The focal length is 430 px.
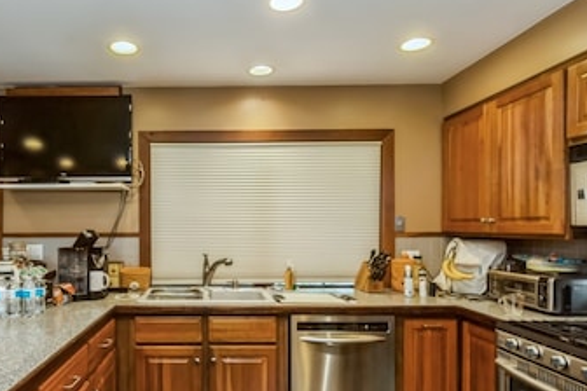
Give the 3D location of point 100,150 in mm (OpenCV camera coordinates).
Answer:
(-1408, -323, 2927)

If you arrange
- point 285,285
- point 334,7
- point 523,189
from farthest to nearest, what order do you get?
1. point 285,285
2. point 523,189
3. point 334,7

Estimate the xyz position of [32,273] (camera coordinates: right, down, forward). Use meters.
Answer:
(-1.45, 0.43, 2.12)

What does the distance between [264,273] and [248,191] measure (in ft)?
2.11

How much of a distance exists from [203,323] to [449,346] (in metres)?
1.48

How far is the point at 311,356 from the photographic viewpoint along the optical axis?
267 centimetres

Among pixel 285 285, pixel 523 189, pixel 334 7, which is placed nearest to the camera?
pixel 334 7

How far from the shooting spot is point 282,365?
2643mm

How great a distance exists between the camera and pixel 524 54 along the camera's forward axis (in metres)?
2.80

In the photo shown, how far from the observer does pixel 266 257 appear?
333 cm

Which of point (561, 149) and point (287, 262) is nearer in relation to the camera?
point (561, 149)

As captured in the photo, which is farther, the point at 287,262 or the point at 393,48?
the point at 287,262

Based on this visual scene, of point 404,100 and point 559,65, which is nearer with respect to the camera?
point 559,65

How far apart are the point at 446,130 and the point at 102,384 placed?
2.95 meters

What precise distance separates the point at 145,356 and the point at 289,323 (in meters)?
0.91

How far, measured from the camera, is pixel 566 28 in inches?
99.5

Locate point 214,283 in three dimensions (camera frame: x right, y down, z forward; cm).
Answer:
(-63, 68, 321)

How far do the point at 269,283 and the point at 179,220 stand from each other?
33.4 inches

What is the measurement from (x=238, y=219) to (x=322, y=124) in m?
0.96

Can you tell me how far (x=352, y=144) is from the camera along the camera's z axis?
3.51m

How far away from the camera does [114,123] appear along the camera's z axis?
117 inches

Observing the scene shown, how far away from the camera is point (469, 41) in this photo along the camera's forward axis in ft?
9.33

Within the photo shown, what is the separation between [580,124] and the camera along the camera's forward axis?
2443 millimetres
